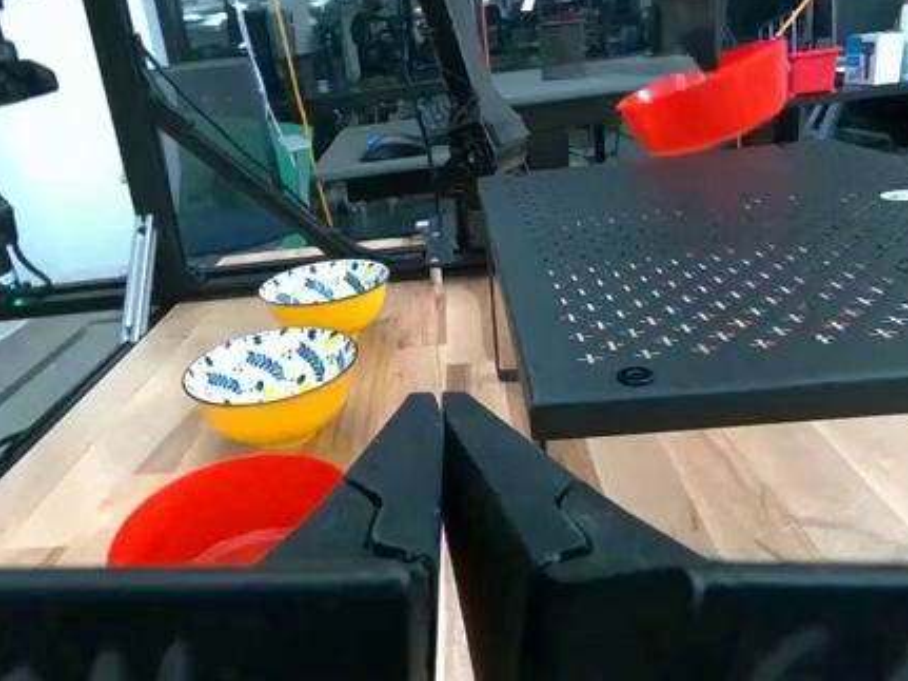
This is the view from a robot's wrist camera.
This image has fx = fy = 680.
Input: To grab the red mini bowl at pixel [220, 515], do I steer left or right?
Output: Aligning the TCP with the red mini bowl at pixel [220, 515] requires a shift to the left.
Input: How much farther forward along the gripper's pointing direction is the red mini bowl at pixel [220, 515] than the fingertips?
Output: Moving straight along its axis, the tool tip reaches the level of the red mini bowl at pixel [220, 515] after 21.5 cm.
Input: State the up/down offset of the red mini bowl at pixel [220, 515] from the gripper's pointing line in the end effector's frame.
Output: The gripper's vertical error to the red mini bowl at pixel [220, 515], expressed in its own frame, is 18.5 cm down.
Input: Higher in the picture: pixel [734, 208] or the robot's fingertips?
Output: In the picture, pixel [734, 208] appears higher than the robot's fingertips.
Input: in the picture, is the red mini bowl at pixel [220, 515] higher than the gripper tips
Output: No.
